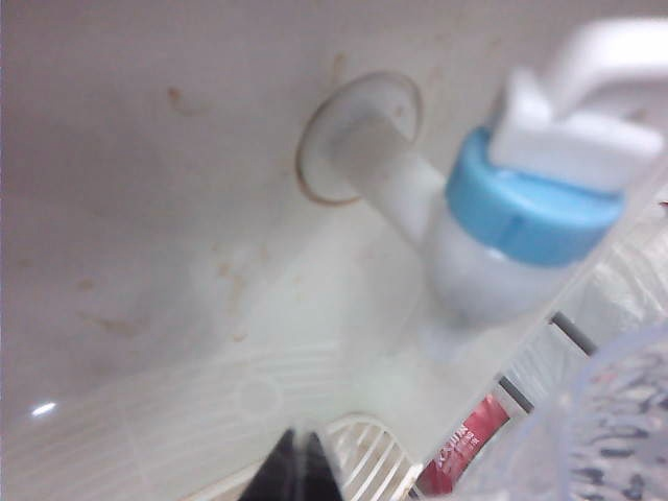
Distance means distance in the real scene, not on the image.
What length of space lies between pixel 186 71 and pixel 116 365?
2.81 inches

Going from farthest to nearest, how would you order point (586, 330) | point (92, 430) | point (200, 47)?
point (586, 330)
point (92, 430)
point (200, 47)

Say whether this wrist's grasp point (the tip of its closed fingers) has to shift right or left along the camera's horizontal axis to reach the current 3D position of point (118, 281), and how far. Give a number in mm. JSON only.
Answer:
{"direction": "left", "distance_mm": 35}

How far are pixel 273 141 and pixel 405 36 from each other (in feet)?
0.107

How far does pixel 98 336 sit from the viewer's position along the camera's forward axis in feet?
0.329

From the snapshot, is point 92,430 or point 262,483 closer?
point 262,483

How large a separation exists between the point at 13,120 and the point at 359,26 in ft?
0.185

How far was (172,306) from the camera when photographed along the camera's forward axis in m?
0.107

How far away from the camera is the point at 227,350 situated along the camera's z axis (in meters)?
0.132

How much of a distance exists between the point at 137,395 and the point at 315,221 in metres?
0.065

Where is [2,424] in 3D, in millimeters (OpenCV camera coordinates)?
(-73, 37, 102)

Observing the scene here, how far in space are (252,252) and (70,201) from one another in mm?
40

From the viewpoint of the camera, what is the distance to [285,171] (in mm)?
98

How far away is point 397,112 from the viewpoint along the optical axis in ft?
0.340

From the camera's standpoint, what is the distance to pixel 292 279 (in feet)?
0.412

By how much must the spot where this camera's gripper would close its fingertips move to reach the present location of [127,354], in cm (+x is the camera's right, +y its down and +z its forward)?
(-4.0, -1.4, 1.5)

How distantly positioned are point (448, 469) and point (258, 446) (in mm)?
464

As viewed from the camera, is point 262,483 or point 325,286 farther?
point 325,286

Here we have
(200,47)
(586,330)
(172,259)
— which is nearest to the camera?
(200,47)

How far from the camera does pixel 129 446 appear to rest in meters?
0.138

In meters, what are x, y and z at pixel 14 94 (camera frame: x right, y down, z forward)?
(-0.043, -0.021, 0.063)

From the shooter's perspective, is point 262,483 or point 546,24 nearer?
point 262,483

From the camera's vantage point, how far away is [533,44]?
116 millimetres

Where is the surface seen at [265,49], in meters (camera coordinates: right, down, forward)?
(-0.013, -0.033, 0.078)

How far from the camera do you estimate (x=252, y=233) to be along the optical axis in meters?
0.105

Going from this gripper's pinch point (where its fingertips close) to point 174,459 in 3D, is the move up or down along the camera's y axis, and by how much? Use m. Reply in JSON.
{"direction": "down", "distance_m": 0.032}

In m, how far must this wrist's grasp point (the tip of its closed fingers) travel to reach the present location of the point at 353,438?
0.148
